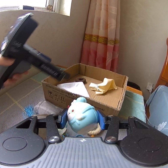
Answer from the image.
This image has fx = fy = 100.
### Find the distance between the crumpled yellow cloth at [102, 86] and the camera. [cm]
37.2

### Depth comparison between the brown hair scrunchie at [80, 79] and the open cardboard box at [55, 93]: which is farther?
brown hair scrunchie

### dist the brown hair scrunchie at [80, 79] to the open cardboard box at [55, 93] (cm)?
17.4

